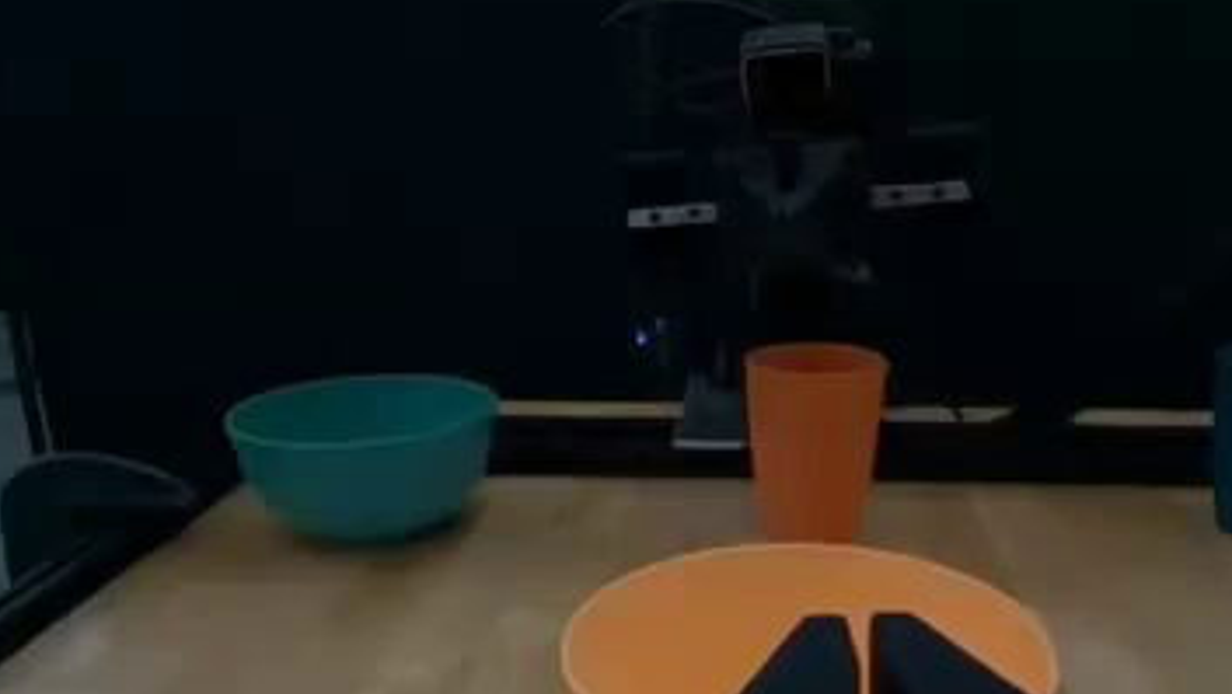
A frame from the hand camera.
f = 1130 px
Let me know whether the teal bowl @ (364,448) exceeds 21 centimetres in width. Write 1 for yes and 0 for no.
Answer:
0
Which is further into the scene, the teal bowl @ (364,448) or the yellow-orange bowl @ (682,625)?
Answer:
The teal bowl is further away.
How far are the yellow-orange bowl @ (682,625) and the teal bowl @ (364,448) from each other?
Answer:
About 26.2 centimetres apart.
